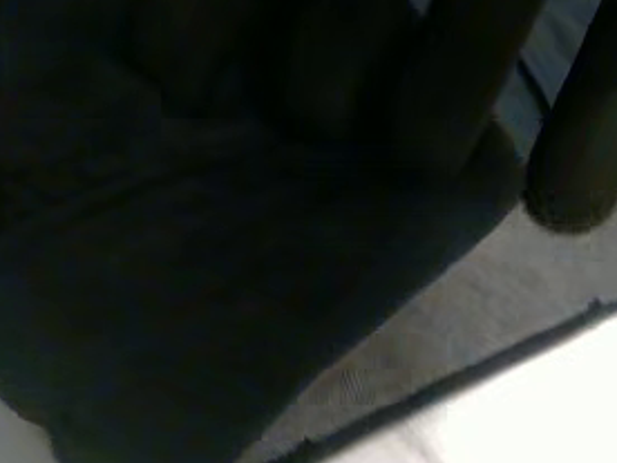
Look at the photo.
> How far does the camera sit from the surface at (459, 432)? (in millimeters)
About 171 mm
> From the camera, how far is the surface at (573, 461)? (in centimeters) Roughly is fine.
About 19 cm
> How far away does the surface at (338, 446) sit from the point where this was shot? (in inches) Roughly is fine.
About 6 in
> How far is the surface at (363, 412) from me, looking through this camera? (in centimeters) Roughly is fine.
About 16 cm
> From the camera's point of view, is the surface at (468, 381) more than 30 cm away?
No
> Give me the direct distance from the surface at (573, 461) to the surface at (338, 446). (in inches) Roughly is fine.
About 3 in
